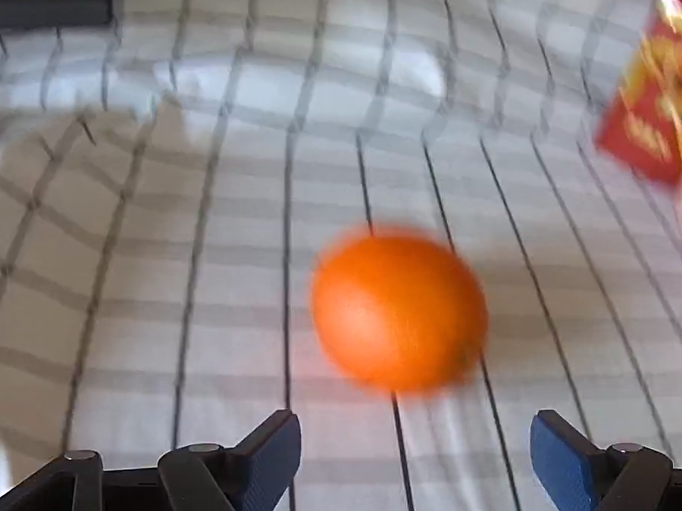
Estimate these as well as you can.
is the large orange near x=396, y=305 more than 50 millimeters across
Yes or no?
Yes
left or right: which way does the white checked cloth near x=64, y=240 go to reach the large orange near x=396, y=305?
Right
